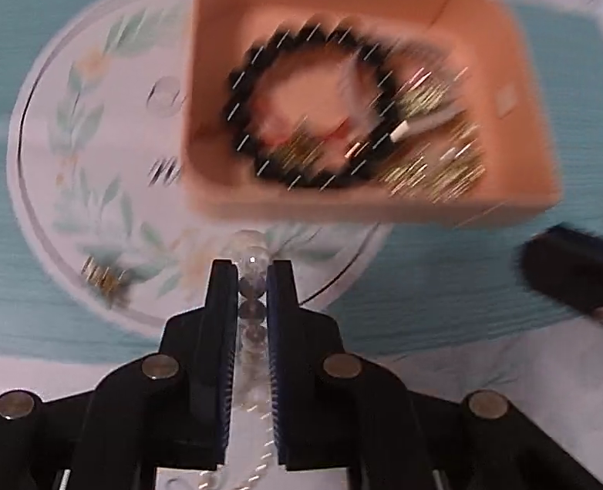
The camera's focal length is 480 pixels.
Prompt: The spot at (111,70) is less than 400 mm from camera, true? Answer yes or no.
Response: yes

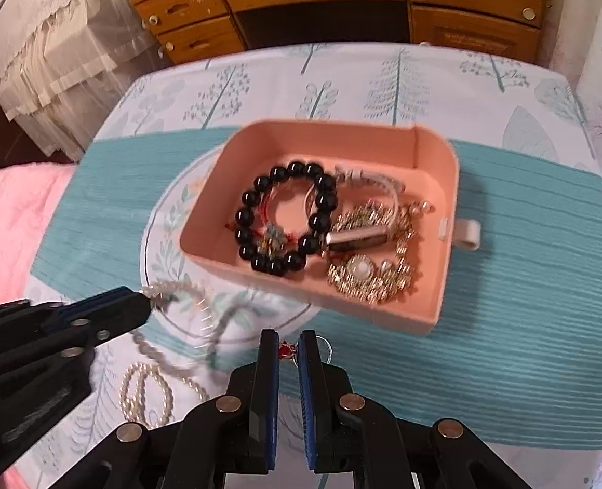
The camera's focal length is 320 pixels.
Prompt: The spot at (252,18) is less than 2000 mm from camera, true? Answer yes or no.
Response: yes

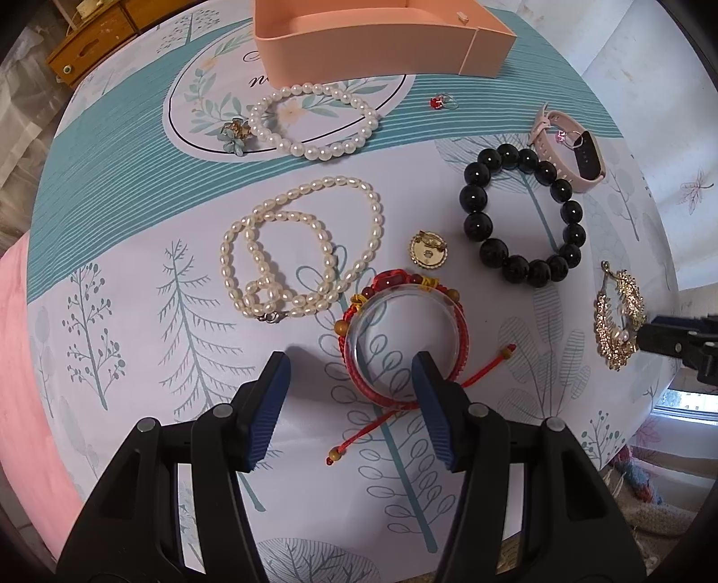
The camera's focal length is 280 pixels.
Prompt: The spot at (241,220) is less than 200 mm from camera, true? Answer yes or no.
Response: yes

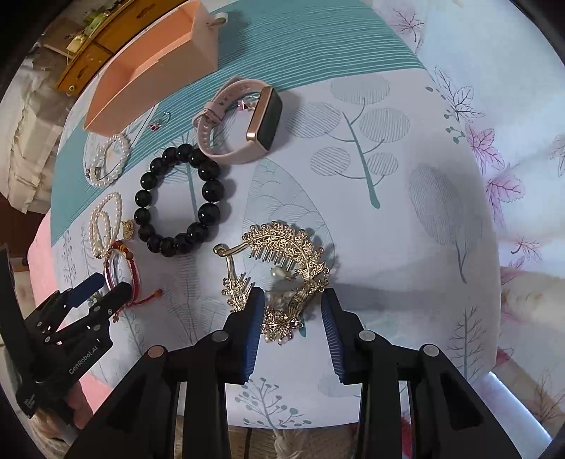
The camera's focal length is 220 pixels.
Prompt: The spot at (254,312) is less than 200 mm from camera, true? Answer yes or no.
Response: yes

